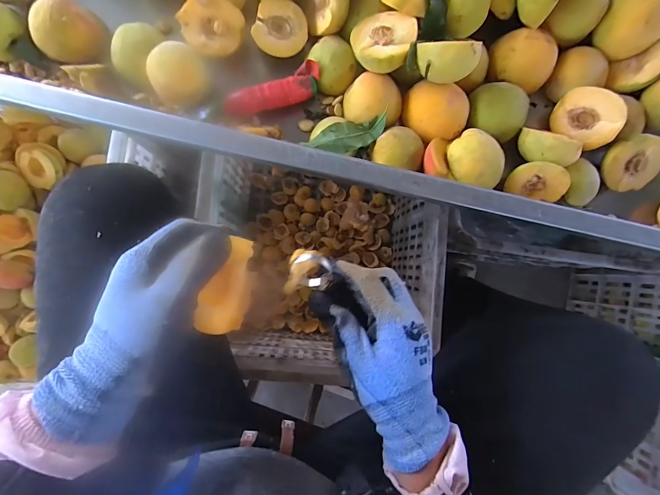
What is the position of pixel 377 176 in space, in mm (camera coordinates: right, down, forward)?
(43, -65, 303)

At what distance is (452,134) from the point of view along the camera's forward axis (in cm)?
34.8

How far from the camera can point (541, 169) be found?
1.099 feet

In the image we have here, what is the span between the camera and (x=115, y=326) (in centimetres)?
20.0

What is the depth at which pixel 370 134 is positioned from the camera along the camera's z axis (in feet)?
1.133

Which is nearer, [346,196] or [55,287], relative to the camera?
[55,287]

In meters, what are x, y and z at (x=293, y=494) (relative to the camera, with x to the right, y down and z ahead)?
(-0.029, 0.200, 0.269)

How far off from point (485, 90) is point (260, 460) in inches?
16.30

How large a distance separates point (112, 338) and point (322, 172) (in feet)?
0.667

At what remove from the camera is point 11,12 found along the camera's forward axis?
12.56 inches

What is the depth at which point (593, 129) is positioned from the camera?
352 mm

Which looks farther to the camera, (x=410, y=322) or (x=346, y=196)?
(x=346, y=196)

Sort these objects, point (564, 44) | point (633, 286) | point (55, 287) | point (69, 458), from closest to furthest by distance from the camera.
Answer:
1. point (69, 458)
2. point (55, 287)
3. point (564, 44)
4. point (633, 286)

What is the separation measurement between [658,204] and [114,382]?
561 mm

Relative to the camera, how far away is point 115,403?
7.92 inches

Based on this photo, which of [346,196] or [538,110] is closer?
[538,110]

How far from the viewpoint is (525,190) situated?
34.6 cm

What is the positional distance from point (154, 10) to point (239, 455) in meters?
0.481

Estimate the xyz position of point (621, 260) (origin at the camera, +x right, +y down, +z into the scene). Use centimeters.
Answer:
(47.5, 2.0, 54.0)

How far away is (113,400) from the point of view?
7.87 inches

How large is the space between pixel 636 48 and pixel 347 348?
0.443 metres

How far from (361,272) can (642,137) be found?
1.113ft

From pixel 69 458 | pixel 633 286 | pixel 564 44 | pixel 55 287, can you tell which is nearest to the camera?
pixel 69 458
